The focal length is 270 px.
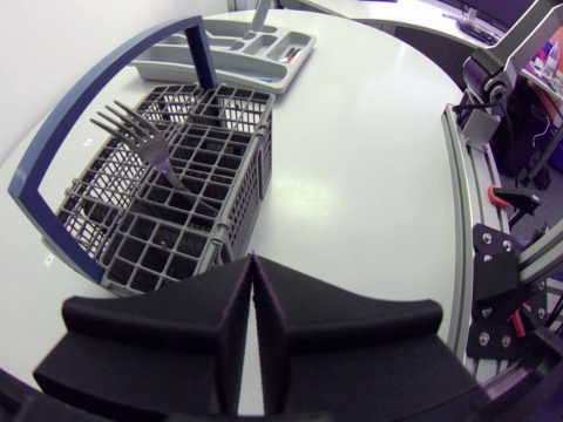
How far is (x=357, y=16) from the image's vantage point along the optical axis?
78.3 cm

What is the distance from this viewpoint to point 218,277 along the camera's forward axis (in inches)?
2.90

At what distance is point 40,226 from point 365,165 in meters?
0.368

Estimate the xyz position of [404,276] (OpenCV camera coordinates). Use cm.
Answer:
(14.3, 7.6, 27.9)

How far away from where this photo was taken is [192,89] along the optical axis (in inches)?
9.95

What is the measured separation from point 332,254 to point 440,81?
56.2 cm

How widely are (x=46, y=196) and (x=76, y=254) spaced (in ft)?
1.120

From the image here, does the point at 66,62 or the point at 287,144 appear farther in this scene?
the point at 66,62

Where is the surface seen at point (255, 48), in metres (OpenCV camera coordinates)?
(-0.050, -0.356, 0.505)

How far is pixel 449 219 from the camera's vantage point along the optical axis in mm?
320

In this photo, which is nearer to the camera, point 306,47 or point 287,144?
point 287,144

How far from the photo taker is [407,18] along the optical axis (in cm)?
87.7

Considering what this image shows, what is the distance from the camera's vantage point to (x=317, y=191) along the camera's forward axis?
337 millimetres

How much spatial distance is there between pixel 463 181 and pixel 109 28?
37.02 inches

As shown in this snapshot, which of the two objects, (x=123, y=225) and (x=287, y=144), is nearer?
(x=123, y=225)

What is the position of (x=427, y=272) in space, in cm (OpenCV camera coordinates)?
(17.7, 7.6, 28.1)

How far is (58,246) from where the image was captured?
0.102 meters

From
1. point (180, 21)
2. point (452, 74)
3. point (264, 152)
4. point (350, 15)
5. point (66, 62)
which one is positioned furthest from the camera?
point (452, 74)

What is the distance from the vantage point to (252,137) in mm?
212

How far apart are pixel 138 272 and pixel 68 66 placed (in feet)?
2.313

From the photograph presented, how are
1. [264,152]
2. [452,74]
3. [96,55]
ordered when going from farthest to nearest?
[452,74], [96,55], [264,152]

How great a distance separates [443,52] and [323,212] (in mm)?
2342

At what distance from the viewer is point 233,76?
0.409 m
